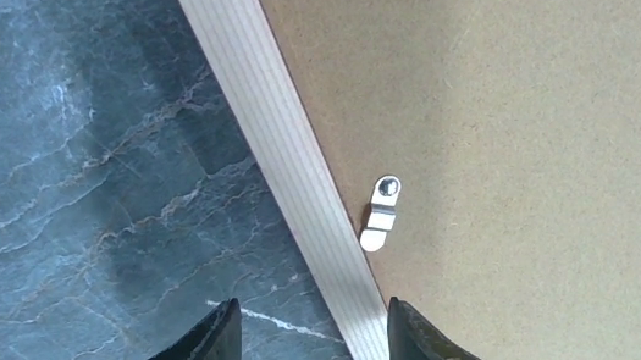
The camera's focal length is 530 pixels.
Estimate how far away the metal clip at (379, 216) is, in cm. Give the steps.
True size ≈ 2.3 cm
Edge pixels: (370, 250), (392, 175)
Size in the image = √((392 − 370)² + (250 − 175)²) = 78 px
Distance from the camera = focal length × true size ÷ size in the image = 530 × 2.3 ÷ 78 = 15.6 cm
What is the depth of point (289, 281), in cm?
16.8
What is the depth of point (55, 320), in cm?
15.3
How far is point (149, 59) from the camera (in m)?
0.129
